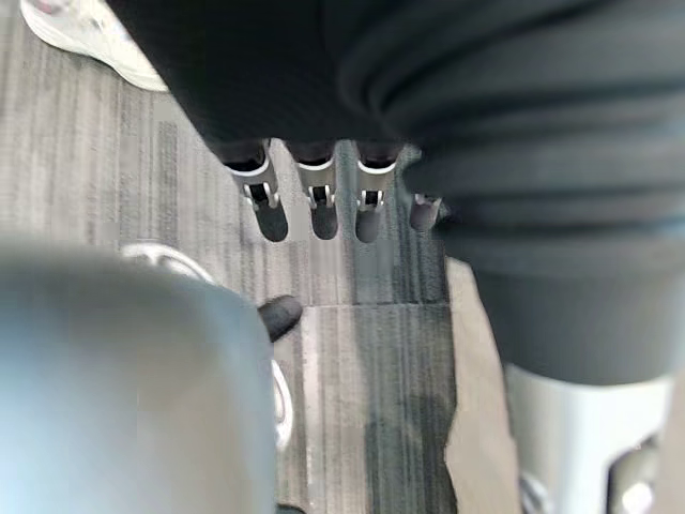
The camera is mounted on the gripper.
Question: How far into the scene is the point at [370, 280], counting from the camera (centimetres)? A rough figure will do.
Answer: 61

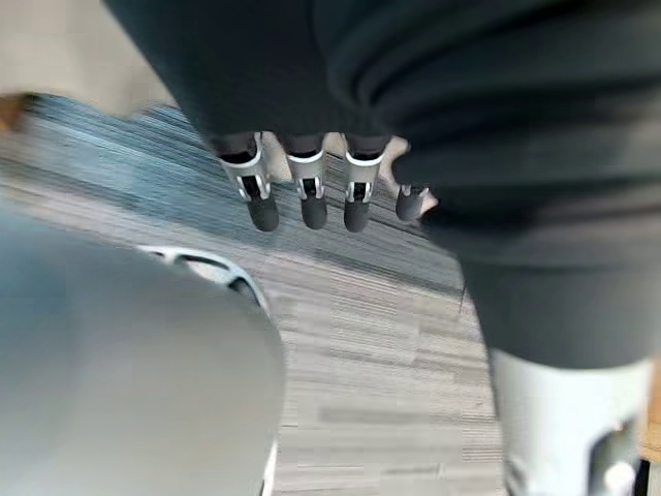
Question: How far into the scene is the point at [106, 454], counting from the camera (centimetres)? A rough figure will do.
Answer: 8

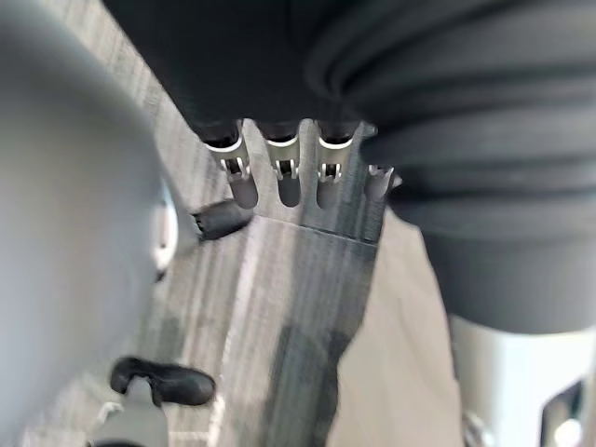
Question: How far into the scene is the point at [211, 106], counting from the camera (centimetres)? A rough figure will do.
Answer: 8

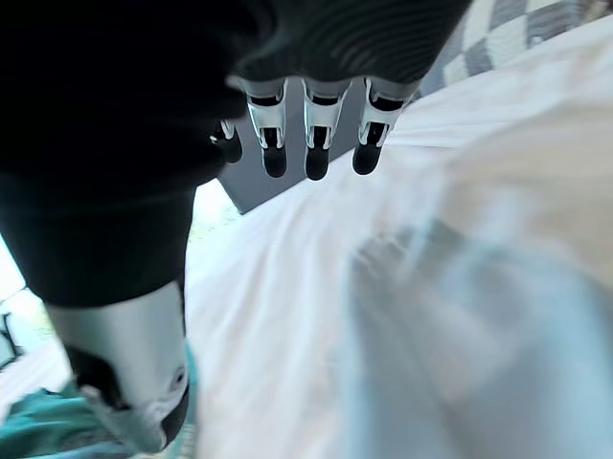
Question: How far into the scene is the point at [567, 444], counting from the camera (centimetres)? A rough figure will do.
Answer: 7

